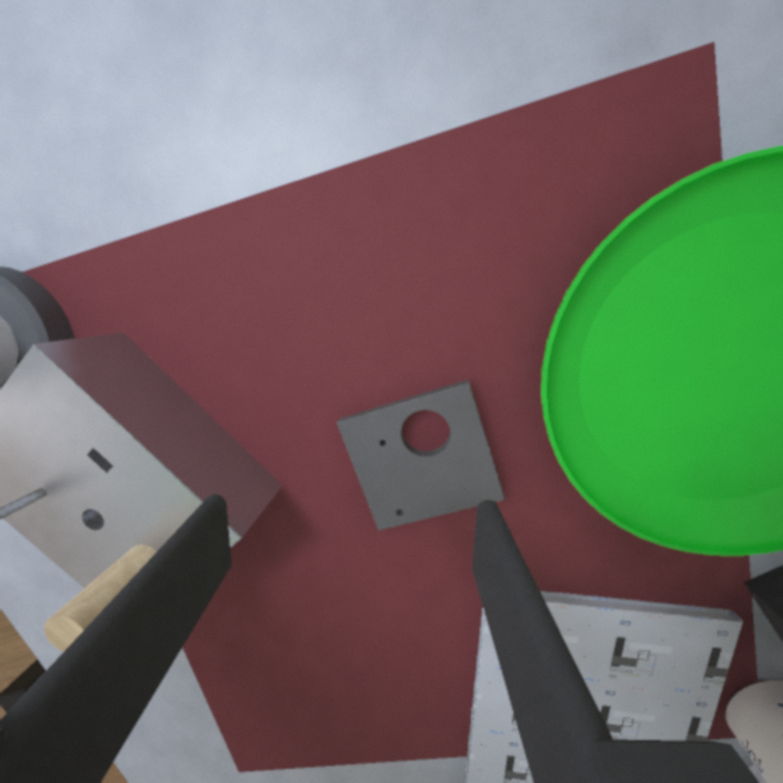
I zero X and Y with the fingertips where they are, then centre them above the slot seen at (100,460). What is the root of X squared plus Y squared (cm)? roughly 15 cm
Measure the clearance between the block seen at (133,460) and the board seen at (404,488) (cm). roughly 5 cm
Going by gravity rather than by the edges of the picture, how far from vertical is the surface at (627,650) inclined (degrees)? roughly 90°
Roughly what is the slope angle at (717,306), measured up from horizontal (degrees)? roughly 0°
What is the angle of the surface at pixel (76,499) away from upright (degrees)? roughly 90°
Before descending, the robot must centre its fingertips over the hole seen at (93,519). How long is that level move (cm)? roughly 17 cm
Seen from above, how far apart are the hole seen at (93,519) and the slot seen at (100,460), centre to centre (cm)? roughly 4 cm
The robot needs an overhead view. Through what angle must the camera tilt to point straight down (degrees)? roughly 16°
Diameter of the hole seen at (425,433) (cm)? roughly 3 cm
